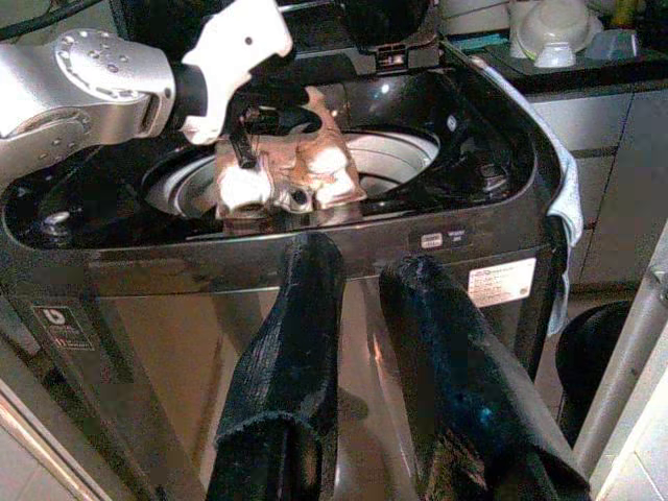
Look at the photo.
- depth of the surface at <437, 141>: 55.6 cm
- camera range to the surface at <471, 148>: 45.5 cm
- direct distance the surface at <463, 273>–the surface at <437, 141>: 24.1 cm
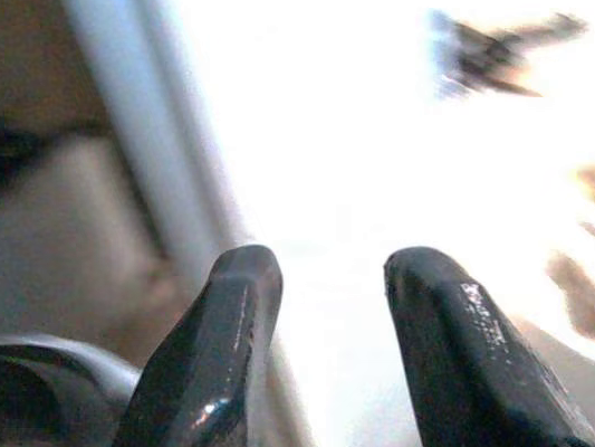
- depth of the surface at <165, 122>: 26.7 cm
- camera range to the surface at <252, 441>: 6.7 cm
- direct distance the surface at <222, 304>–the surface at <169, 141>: 22.1 cm
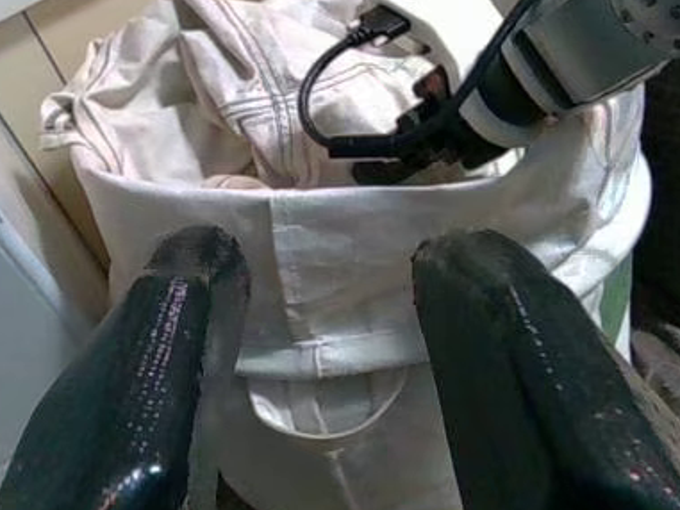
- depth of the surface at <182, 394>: 6.5 cm
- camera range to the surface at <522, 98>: 32.9 cm
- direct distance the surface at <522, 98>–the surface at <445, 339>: 25.8 cm
